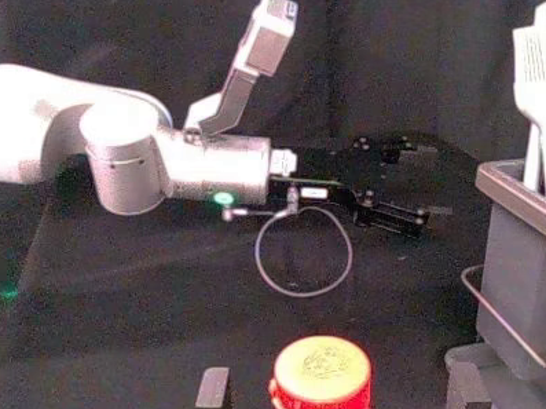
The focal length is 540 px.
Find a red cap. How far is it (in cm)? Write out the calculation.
Location: (321, 384)
Edge pixels: (271, 397), (369, 397)
Span in the image = 369 - 271 = 98 px
Real span ≈ 2.9 cm
Distance = focal length · real span / span in the image = 540 · 2.9 / 98 = 16.0 cm
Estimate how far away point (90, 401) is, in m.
0.376
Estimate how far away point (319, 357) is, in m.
0.165
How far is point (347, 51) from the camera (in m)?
0.855
